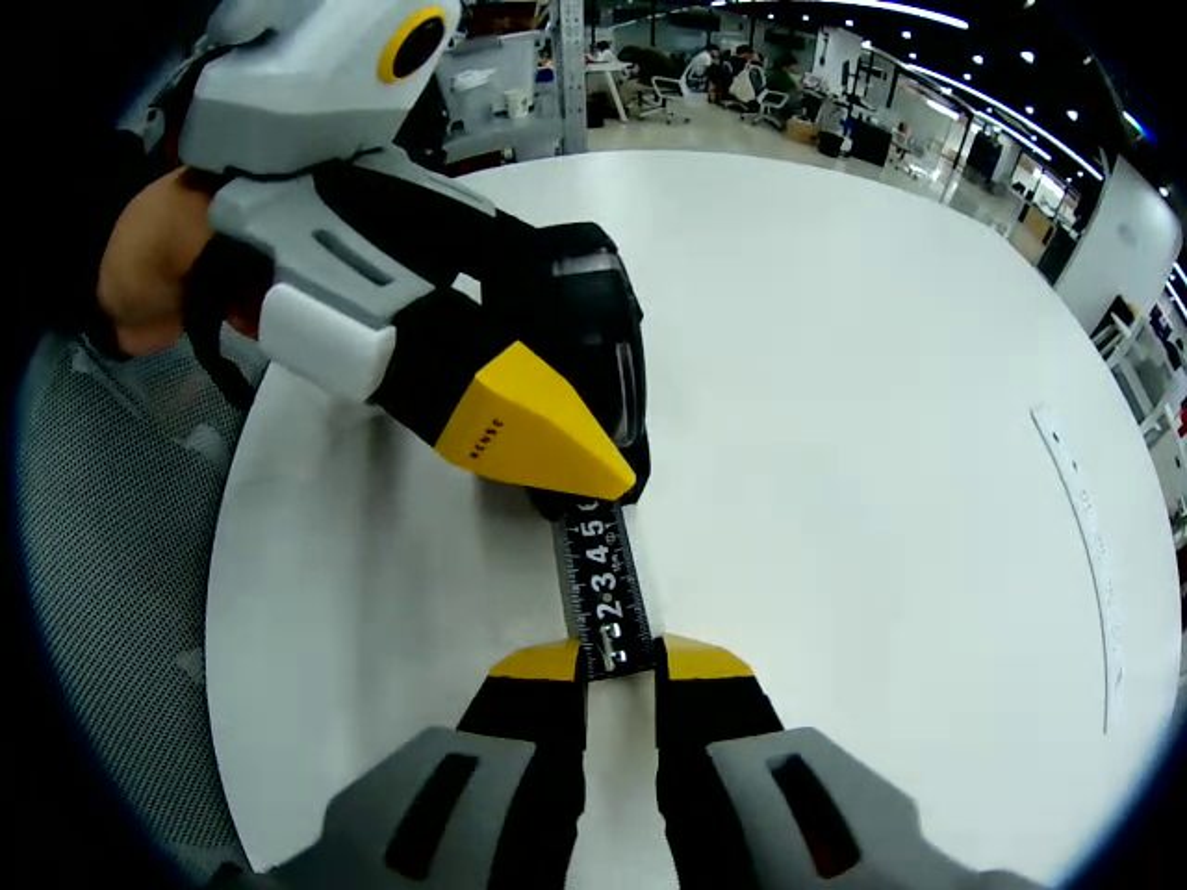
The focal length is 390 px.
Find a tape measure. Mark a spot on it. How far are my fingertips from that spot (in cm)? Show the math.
Where the fingertips would meet: at (618, 635), depth ≈ 12.5 cm
Tape measure: at (599, 579), depth ≈ 11.3 cm
Ahead = object depth - fingertip depth = 11.3 - 12.5 = -1.2 cm
Right of the fingertips ≈ -0.6 cm
Down from the fingertips ≈ -2.5 cm
Straight-line distance = √(ahead² + right² + down²) = √((-1.2)² + (-0.6)² + (-2.5)²) = 2.8 cm
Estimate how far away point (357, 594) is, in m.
0.132
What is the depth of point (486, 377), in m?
0.079
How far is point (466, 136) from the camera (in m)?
0.649
